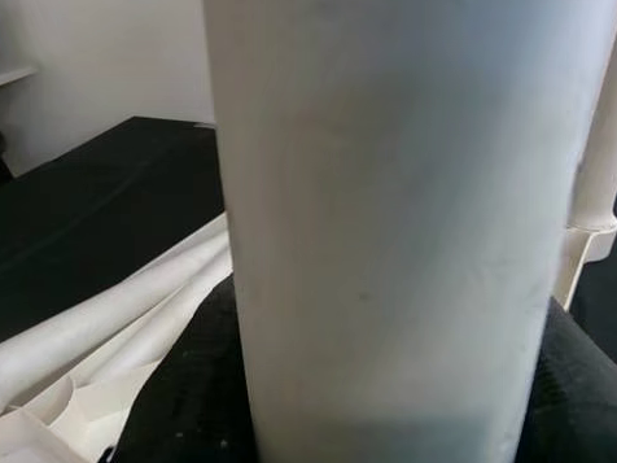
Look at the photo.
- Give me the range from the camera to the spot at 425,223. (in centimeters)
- 5.1 cm
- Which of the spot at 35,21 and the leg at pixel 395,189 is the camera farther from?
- the spot at 35,21
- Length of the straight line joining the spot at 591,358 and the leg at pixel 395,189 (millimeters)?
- 35 mm
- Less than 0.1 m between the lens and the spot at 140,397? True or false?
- true
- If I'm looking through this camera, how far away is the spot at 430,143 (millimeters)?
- 48 mm
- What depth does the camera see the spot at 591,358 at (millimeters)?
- 63 mm
